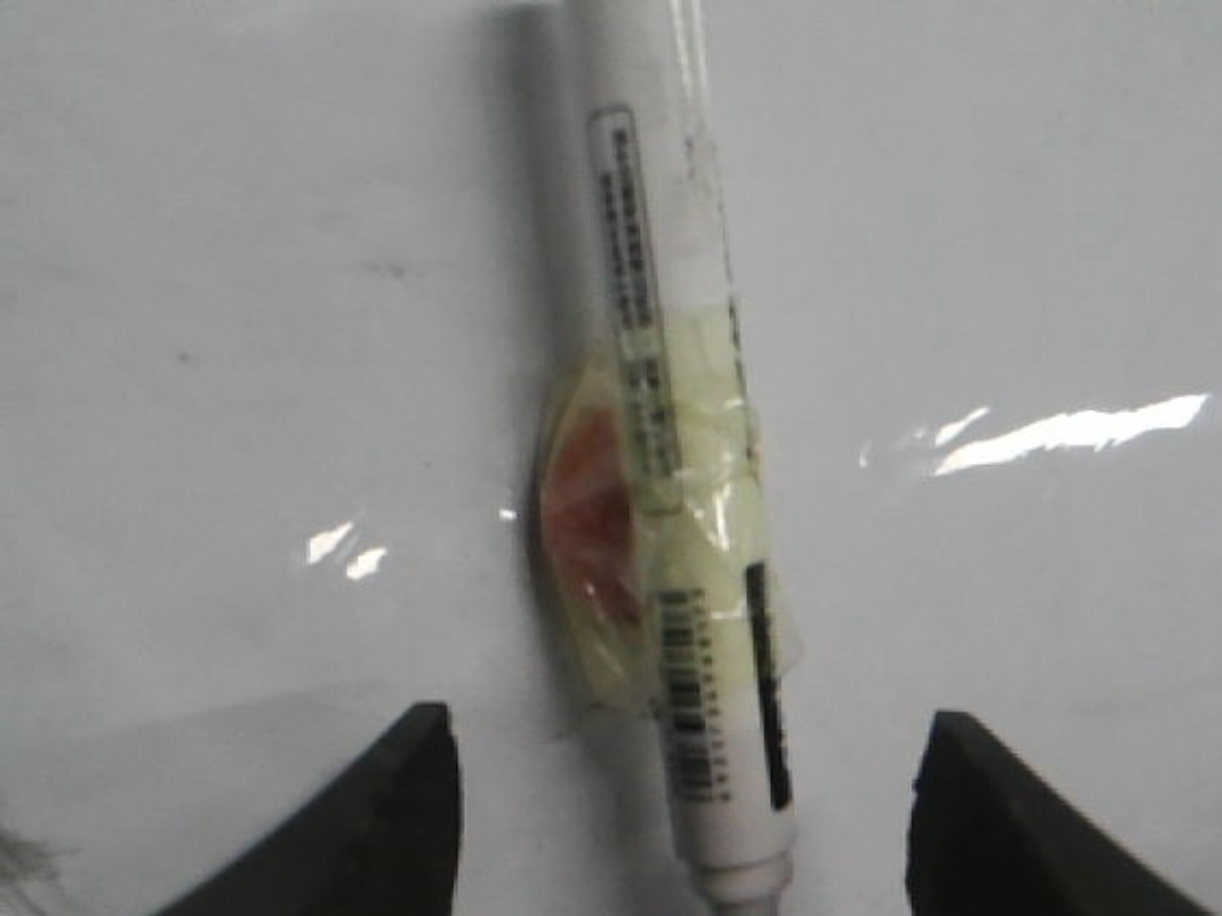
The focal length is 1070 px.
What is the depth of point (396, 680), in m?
0.122
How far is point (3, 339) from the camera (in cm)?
10.6
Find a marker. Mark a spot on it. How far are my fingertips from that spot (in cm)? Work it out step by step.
Where the fingertips would meet: pixel (692, 782), depth ≈ 11.6 cm
Marker: pixel (691, 478), depth ≈ 11.8 cm
Ahead = object depth - fingertip depth = 11.8 - 11.6 = 0.2 cm
Right of the fingertips ≈ 0.0 cm
Down from the fingertips ≈ -3.3 cm
Straight-line distance = √(ahead² + right² + down²) = √(0.2² + 0.0² + (-3.3)²) = 3.3 cm
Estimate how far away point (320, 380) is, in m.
0.119
